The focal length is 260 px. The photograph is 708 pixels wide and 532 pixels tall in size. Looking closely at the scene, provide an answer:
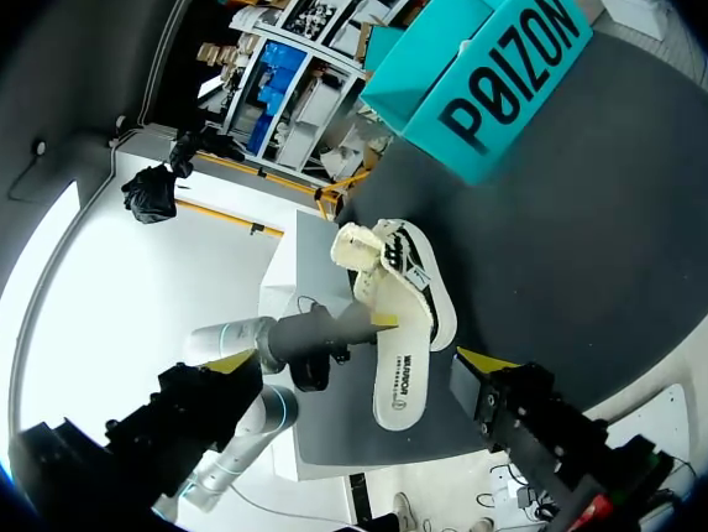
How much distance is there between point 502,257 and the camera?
0.977 ft

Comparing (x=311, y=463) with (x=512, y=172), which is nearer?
(x=512, y=172)

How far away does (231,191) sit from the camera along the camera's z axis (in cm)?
204.9

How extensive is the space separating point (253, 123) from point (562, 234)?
288.1 cm

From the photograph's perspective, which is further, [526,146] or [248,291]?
[248,291]

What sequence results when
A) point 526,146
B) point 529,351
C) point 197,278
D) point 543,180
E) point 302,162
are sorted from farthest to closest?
point 302,162 → point 197,278 → point 526,146 → point 543,180 → point 529,351

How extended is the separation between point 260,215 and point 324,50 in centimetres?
151.0

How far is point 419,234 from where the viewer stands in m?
0.43

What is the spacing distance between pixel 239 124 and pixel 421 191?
8.692ft

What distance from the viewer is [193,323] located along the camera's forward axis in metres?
1.49

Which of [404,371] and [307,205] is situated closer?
[404,371]

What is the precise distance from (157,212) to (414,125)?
1530 millimetres

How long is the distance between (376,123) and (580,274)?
1.90 m

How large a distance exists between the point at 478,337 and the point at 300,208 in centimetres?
227.8

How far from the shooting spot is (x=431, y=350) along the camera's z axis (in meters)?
0.35

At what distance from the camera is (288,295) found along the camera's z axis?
3.111 ft

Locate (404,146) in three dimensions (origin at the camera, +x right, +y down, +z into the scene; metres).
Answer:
(0.121, -0.287, 0.572)

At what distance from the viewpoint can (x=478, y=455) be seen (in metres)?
0.81

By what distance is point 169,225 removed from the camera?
169.0 cm

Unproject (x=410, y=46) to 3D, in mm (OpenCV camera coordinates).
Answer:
(117, -459, 390)

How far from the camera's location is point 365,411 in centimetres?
45.5

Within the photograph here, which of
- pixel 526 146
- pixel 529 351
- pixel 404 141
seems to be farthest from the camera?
pixel 404 141

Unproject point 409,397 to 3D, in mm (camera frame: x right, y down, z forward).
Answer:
(66, 157, 277)
